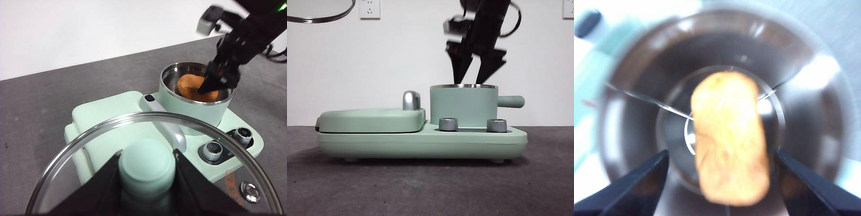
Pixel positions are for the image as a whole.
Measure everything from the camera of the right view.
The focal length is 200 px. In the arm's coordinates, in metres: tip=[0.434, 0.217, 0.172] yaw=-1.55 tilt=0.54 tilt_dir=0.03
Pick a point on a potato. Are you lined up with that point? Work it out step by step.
Potato: at (728, 135)
Where the gripper would land: (722, 155)
Gap right in the image ~ 0.003 m
Gap up in the image ~ 0.013 m
Image right, in the arm's axes = (cos(yaw), sin(yaw)) = (cos(-1.55), sin(-1.55)) = (0.021, -1.000)
Image up, in the arm's axes = (-sin(yaw), cos(yaw)) = (1.000, 0.021)
Move = gap right * image right + gap up * image up = 0.003 * (0.021, -1.000) + 0.013 * (1.000, 0.021) = (0.013, -0.003) m
New position = tip + move = (0.434, 0.217) + (0.013, -0.003) = (0.447, 0.214) m
Distance to move = sqrt(0.013**2 + (-0.003)**2) = 0.013 m
Lined up (within 0.02 m)? 0.013 < 0.02, so yes
